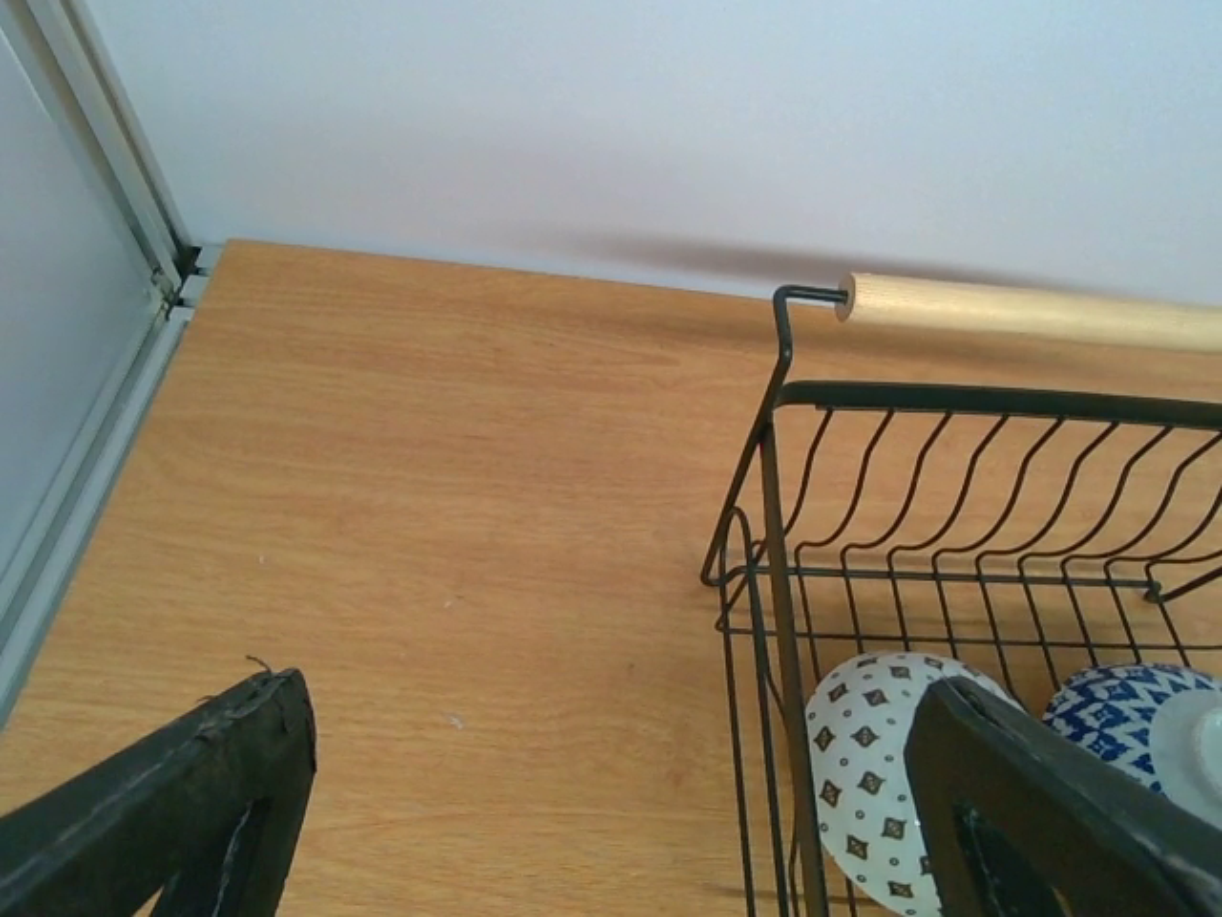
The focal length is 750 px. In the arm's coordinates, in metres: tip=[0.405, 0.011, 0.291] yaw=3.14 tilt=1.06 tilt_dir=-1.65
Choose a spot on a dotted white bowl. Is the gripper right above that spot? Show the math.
Dotted white bowl: pixel (860, 711)
Going straight down, the gripper lands at: (521, 891)
Error right in the picture ≈ 0.139 m
Error up in the picture ≈ 0.065 m
Picture right, in the arm's axes = (cos(yaw), sin(yaw)) = (cos(3.14), sin(3.14)) = (-1.000, 0.002)
Picture up, in the arm's axes = (-sin(yaw), cos(yaw)) = (-0.002, -1.000)
Move = error right × picture right + error up × picture up = 0.139 × (-1.000, 0.002) + 0.065 × (-0.002, -1.000) = (-0.139, -0.065) m
Goal = tip + move = (0.405, 0.011) + (-0.139, -0.065) = (0.266, -0.054) m
Distance to move = √((-0.139)² + (-0.065)²) = 0.153 m
Lined up (within 0.02 m)? 0.153 ≥ 0.02, so no
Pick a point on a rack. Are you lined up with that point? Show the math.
Rack: pixel (1020, 533)
Going straight down, the gripper lands at: (521, 891)
Error right in the picture ≈ 0.292 m
Error up in the picture ≈ 0.194 m
Picture right, in the arm's axes = (cos(yaw), sin(yaw)) = (cos(3.14), sin(3.14)) = (-1.000, 0.002)
Picture up, in the arm's axes = (-sin(yaw), cos(yaw)) = (-0.002, -1.000)
Move = error right × picture right + error up × picture up = 0.292 × (-1.000, 0.002) + 0.194 × (-0.002, -1.000) = (-0.292, -0.193) m
Goal = tip + move = (0.405, 0.011) + (-0.292, -0.193) = (0.113, -0.182) m
Distance to move = √((-0.292)² + (-0.193)²) = 0.350 m
Lined up (within 0.02 m)? 0.350 ≥ 0.02, so no
